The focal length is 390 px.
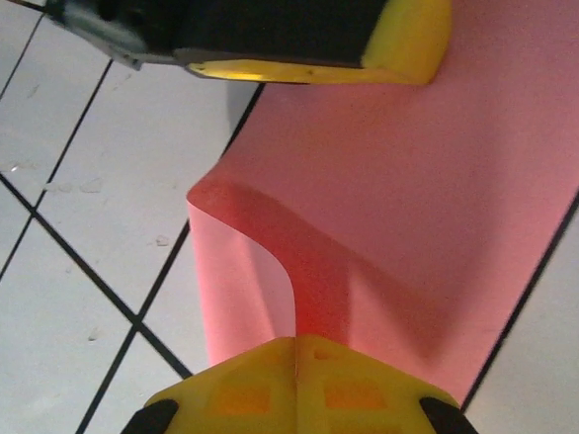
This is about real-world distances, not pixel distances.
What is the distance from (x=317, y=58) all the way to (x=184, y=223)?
0.087 meters

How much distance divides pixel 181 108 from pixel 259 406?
127 millimetres

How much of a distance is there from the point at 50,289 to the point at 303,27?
0.538 ft

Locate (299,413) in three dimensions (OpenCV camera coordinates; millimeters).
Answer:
(2, 30, 60)

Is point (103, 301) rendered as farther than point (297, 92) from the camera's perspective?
Yes

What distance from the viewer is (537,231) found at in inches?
3.49

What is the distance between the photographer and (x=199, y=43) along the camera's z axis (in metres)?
0.070

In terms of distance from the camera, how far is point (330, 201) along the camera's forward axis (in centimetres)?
11.5

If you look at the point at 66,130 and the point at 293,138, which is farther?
the point at 66,130

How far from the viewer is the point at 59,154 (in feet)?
0.643

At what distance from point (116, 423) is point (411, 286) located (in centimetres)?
11.4

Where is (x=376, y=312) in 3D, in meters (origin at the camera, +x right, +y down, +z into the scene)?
(0.023, 0.025, 0.101)

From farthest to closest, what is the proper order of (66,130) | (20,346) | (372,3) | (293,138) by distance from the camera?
(66,130), (20,346), (293,138), (372,3)

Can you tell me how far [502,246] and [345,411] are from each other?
0.186 feet

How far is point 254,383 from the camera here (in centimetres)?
7.0

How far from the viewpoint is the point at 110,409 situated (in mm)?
139

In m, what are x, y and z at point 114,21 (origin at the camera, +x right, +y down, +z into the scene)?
(-0.032, -0.036, 0.070)

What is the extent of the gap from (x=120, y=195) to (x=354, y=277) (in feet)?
0.361

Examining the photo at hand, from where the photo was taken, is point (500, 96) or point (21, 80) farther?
point (21, 80)

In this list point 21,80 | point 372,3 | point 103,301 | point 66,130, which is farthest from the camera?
point 21,80

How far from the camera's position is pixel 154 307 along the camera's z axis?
0.140 metres

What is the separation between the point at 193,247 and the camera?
0.452 ft

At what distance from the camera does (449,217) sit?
0.099 meters
